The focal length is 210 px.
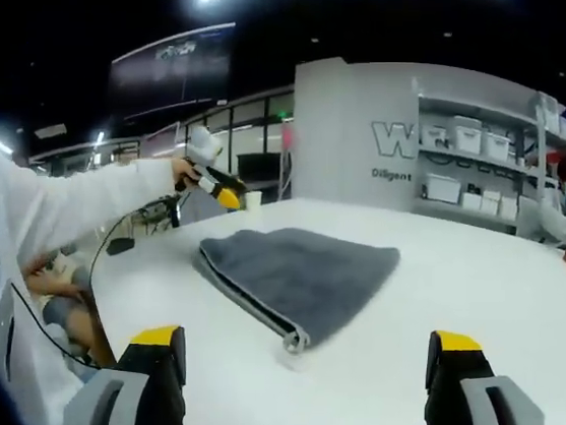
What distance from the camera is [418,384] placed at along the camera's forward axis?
5.42 inches

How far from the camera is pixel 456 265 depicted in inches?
15.65

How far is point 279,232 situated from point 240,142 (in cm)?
412.3

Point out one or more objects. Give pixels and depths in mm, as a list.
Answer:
- white cup [255, 197]: 942 mm
- towel [304, 274]: 384 mm

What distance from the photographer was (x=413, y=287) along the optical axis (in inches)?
13.20

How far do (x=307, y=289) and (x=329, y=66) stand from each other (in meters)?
3.150

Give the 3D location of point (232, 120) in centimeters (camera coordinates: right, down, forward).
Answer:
(-114.1, -204.4, 437.2)

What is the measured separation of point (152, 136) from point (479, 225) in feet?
10.079

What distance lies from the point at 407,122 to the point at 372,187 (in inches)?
39.82

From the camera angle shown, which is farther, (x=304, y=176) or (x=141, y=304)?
(x=304, y=176)

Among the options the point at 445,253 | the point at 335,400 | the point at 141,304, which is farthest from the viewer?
the point at 445,253

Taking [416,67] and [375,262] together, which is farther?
[416,67]

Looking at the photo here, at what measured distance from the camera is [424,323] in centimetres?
23.4

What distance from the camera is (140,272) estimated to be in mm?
390

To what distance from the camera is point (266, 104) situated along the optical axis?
150.74 inches

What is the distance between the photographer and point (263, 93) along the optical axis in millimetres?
3659

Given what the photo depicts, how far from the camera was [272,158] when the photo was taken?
3.247 m

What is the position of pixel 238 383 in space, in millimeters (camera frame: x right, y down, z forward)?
(-51, 174, 167)
